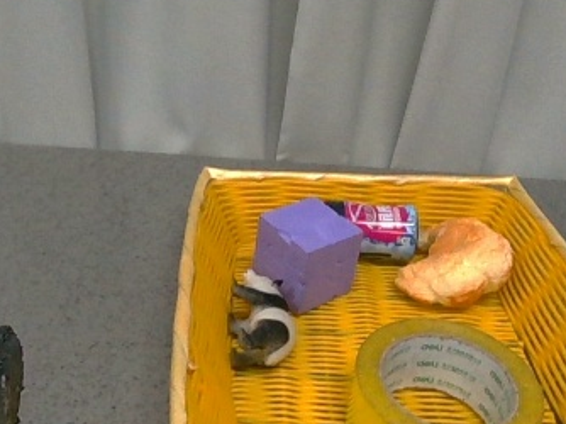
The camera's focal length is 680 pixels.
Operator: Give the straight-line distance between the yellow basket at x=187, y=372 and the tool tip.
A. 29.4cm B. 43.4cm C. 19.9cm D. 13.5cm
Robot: A
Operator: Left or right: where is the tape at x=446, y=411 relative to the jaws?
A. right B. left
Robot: A
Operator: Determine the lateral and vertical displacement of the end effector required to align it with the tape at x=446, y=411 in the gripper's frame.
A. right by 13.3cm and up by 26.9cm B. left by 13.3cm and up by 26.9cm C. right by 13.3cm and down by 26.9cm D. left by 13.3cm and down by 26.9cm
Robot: C
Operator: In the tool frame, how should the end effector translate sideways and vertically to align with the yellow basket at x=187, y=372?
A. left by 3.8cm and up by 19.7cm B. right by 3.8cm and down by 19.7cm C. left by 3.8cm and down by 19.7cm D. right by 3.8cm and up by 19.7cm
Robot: C
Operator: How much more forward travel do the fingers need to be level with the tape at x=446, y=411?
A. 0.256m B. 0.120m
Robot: A
